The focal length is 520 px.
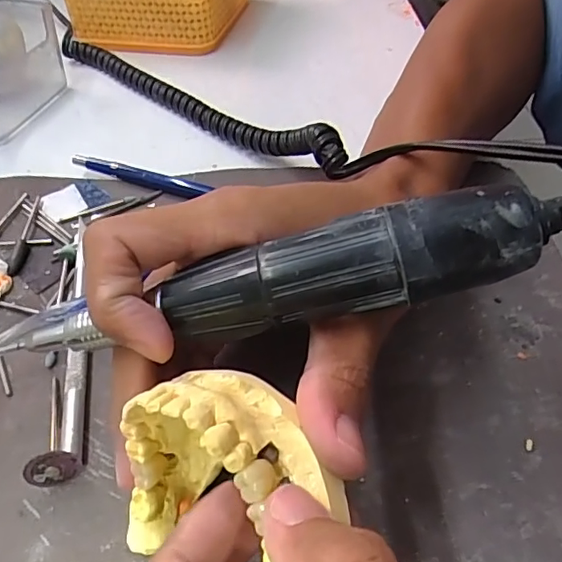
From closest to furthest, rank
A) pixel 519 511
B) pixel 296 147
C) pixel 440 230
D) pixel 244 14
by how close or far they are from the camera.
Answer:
1. pixel 440 230
2. pixel 519 511
3. pixel 296 147
4. pixel 244 14

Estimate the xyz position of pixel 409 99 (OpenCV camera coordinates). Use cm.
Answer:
(6.3, -9.0, 26.0)

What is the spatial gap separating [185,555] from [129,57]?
401 millimetres

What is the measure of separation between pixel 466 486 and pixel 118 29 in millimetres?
407

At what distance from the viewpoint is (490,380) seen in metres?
0.21

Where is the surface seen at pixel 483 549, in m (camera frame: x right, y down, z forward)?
(0.064, 0.085, 0.173)

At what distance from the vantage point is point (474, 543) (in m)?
0.17

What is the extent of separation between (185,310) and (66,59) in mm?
350

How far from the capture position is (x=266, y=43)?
1.400 feet

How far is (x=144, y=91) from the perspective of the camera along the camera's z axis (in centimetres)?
37.2

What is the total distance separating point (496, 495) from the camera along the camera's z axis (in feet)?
0.61

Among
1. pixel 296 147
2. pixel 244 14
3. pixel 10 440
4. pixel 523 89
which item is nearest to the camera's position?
pixel 10 440

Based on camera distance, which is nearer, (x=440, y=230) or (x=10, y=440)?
(x=440, y=230)

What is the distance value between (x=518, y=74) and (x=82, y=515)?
0.32m

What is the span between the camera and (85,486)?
0.617ft

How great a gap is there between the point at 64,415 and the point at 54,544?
0.146 feet

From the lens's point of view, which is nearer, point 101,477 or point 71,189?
point 101,477

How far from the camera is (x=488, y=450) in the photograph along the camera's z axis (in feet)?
0.64

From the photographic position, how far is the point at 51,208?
11.42 inches

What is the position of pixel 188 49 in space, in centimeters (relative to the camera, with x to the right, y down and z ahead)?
(-7.5, -18.6, 41.1)

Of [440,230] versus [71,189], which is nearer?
[440,230]

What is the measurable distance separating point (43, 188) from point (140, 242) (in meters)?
0.17

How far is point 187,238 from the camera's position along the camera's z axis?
0.16 meters
